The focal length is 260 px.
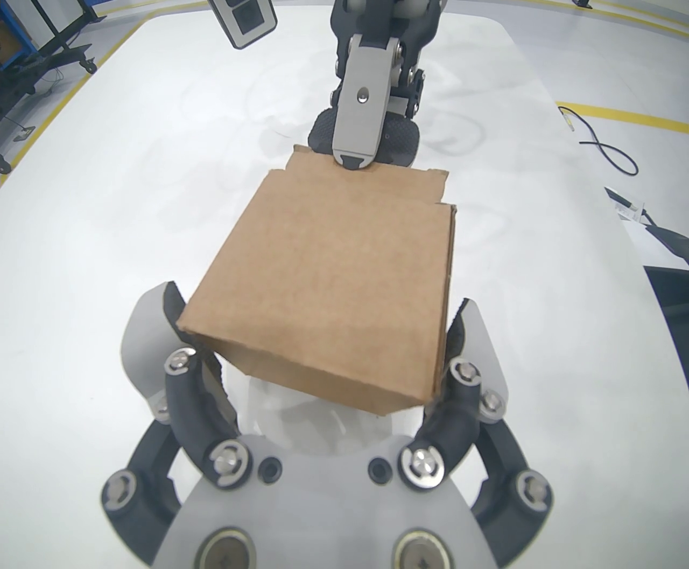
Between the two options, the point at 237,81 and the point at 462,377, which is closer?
the point at 462,377

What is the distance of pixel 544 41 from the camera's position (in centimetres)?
150.5

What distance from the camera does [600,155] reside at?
1045 millimetres

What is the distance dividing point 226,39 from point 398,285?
1.539 feet

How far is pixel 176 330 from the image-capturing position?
0.269ft

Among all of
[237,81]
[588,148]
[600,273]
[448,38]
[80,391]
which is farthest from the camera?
[588,148]

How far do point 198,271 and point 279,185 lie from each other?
10.3cm

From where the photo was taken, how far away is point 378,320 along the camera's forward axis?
0.264ft

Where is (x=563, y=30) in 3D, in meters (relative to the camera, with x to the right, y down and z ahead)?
(1.682, -1.860, 1.585)

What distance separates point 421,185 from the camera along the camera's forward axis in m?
0.12

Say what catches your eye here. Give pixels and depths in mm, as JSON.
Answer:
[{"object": "whole brown cardboard carton", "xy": [334, 280], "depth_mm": 86}]

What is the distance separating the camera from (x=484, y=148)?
23.9cm

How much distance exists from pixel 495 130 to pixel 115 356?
1.245 ft

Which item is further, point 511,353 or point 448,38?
point 448,38

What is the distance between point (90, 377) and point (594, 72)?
2518 mm

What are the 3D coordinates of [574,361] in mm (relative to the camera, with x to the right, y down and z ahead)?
(154, 45, 154)

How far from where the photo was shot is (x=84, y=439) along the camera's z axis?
138 millimetres

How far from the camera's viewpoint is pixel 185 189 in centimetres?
22.0
